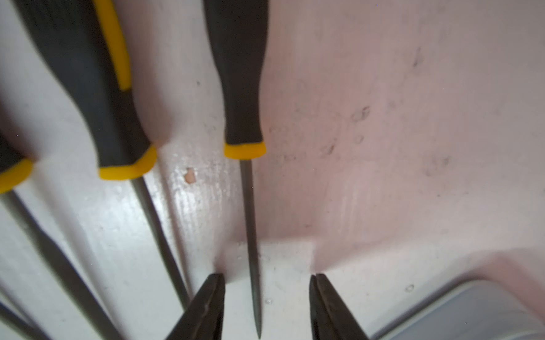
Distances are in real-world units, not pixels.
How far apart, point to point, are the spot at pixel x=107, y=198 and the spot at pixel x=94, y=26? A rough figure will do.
6 cm

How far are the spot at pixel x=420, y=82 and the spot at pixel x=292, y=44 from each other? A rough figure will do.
4 cm

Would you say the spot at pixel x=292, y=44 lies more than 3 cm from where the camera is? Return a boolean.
true

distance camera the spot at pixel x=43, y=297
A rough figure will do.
10 cm

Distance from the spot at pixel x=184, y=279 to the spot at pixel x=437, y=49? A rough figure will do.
13 cm

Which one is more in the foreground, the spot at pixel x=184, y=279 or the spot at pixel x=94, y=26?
the spot at pixel x=94, y=26

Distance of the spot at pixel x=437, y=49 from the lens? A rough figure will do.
6 cm

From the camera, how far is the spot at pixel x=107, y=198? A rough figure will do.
8 cm

